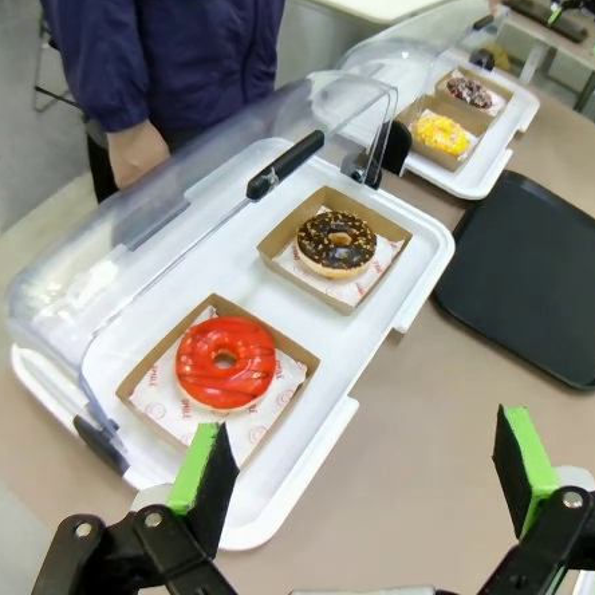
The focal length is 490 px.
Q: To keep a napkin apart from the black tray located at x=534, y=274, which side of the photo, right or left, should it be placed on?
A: left
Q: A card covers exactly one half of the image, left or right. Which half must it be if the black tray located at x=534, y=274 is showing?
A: left
